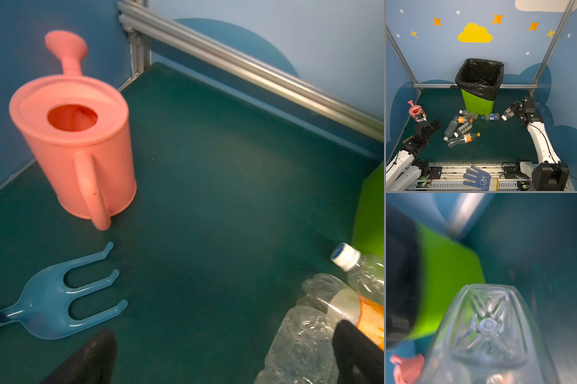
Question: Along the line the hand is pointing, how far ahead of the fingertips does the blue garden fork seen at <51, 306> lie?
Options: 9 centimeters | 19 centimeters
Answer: 9 centimeters

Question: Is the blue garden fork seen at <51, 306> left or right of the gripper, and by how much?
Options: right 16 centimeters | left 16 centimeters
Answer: left 16 centimeters

